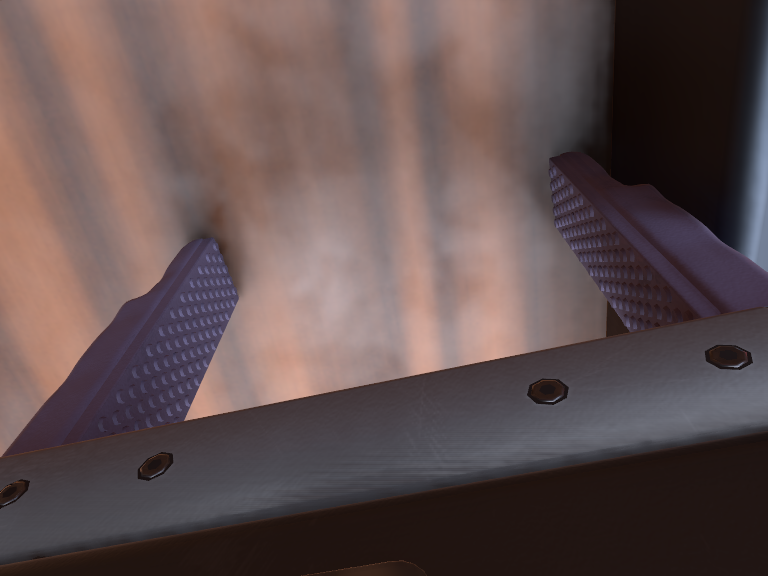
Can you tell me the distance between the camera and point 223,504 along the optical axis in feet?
0.21

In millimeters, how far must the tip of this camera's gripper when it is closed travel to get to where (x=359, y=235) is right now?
8

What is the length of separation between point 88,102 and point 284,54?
0.194ft

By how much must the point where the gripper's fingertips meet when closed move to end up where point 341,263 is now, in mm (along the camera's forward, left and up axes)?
(5, 14, -10)

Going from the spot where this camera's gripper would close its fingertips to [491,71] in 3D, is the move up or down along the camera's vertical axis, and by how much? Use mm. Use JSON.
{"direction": "up", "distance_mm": 43}

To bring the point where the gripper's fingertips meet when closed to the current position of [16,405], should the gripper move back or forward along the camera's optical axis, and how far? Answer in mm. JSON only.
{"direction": "forward", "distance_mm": 34}

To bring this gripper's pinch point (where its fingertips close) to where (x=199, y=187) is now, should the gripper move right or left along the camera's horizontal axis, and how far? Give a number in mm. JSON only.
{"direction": "left", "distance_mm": 58}

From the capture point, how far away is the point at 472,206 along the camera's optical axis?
181 millimetres

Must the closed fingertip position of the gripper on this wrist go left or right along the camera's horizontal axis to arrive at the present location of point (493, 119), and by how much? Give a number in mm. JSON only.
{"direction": "right", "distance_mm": 32}

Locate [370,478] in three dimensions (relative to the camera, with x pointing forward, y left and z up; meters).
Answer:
(0.063, 0.001, -0.021)

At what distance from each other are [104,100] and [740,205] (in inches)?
6.45

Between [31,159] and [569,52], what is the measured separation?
0.16m

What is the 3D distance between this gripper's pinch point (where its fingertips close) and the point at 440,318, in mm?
39

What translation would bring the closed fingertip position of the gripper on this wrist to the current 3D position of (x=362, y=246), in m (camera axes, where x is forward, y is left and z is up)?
(0.003, 0.007, -0.005)

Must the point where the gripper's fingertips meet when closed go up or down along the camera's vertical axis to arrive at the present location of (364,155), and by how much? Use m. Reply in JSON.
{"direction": "up", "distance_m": 0.022}

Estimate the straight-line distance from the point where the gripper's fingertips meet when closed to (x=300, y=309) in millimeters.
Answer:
41

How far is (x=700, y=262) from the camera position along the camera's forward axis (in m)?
0.10

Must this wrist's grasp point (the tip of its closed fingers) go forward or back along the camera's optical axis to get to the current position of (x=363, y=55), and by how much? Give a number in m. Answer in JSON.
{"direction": "back", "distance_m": 0.025}

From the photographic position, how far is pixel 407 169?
17.5cm

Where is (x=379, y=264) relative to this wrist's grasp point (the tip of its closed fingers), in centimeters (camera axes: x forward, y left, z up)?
(0.6, 0.2, -1.0)
